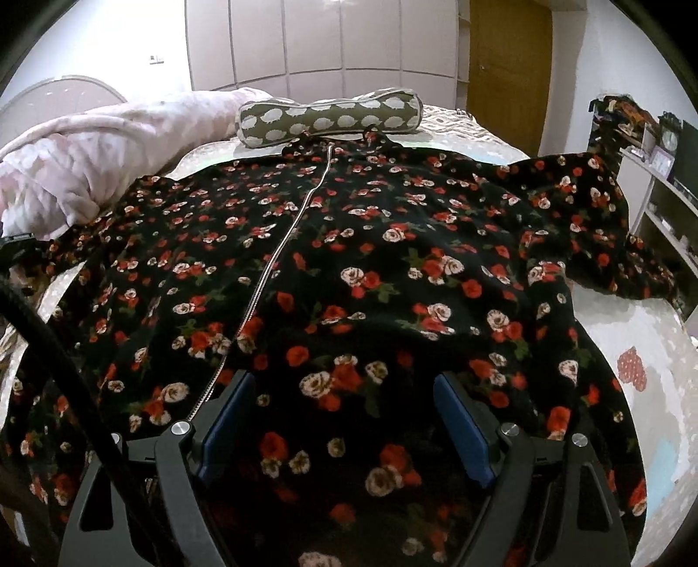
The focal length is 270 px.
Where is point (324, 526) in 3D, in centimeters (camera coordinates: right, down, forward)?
(-0.8, 8.4, 7.3)

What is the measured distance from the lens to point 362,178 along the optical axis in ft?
1.021

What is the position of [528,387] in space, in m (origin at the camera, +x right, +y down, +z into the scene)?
(0.096, 0.046, 0.111)

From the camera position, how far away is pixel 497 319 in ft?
0.495

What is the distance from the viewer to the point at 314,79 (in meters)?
1.528

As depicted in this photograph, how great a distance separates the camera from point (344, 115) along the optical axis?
1.549 ft

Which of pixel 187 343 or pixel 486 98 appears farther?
pixel 486 98

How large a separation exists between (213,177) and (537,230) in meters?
0.451

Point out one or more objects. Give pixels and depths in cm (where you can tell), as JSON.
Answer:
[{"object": "spotted olive bolster pillow", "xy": [327, 116], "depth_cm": 46.8}, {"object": "pale quilt", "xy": [646, 393]}, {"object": "zip-front dress", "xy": [349, 271], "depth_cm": 18.0}]

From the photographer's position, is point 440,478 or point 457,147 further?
point 457,147

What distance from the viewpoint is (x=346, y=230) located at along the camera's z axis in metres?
0.210

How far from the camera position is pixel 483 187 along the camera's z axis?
268mm

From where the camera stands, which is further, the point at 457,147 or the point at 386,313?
the point at 457,147

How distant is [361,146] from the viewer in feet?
1.249

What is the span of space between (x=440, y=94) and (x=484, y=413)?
2.311 m

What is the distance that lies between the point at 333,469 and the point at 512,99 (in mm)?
3291

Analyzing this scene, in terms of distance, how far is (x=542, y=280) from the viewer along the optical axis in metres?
0.143

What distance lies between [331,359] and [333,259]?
87mm
